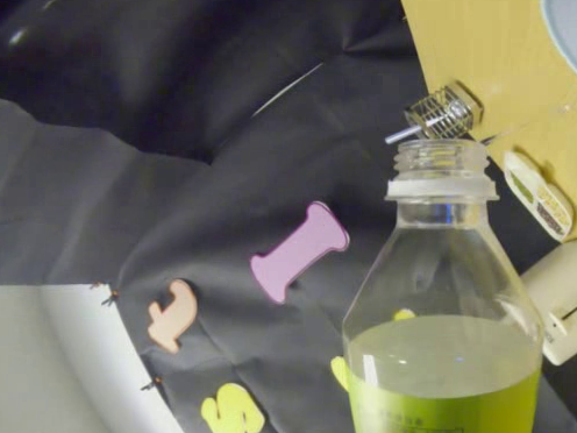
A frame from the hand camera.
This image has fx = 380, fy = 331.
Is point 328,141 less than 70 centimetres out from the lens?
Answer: no
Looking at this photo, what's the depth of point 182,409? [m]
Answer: 1.108
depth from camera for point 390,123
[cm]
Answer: 89.2
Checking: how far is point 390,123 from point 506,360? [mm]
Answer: 893
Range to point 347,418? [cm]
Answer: 83.0
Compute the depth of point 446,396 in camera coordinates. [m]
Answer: 0.074
